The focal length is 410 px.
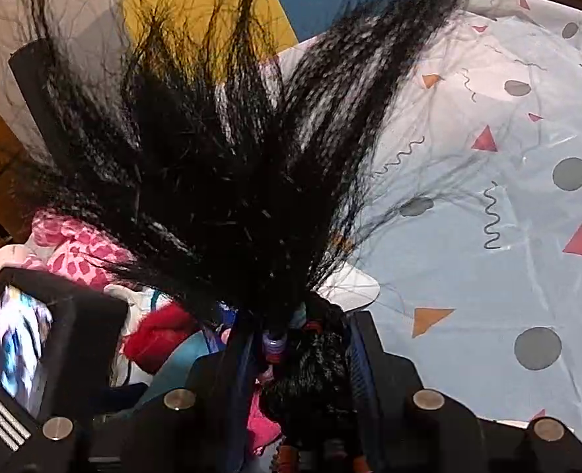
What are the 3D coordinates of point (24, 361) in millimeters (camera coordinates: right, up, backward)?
(-105, -51, -129)

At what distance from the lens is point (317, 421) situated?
97 millimetres

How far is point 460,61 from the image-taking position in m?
0.40

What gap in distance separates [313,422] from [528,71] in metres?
0.44

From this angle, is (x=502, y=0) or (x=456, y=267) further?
(x=502, y=0)

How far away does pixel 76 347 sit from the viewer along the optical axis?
0.13 metres

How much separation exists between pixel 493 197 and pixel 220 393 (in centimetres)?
28.9

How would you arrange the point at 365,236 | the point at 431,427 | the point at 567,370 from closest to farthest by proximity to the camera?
the point at 431,427, the point at 567,370, the point at 365,236

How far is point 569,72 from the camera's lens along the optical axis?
0.35 meters

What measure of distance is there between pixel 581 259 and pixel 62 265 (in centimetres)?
47.7

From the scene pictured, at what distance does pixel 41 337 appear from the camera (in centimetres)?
13.0

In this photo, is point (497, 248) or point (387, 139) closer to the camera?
point (497, 248)

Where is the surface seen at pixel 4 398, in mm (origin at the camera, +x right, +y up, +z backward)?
(-117, -68, -126)

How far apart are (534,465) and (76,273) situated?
42.6 cm

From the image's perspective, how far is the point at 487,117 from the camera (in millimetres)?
329

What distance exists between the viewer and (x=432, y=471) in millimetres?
58

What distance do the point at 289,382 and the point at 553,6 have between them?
63.1 centimetres

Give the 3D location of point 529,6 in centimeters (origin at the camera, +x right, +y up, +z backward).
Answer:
(36.6, 34.8, -46.8)

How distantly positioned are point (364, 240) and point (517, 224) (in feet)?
0.42

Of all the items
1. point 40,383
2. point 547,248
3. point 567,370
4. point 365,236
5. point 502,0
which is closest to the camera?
point 40,383

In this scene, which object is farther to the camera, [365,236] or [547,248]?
[365,236]

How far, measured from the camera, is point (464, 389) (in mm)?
217

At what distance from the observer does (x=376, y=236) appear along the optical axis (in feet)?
1.11
